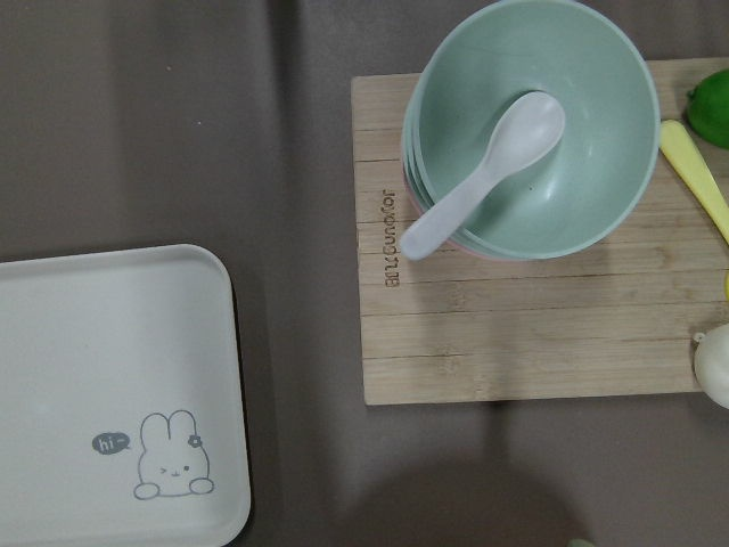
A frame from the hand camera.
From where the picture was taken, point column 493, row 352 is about 37.6 cm away.
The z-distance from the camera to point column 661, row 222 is 37.6 cm.
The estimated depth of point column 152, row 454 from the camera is 39.3 cm.
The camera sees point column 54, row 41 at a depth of 41.0 cm.
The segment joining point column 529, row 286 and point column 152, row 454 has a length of 30.4 cm.
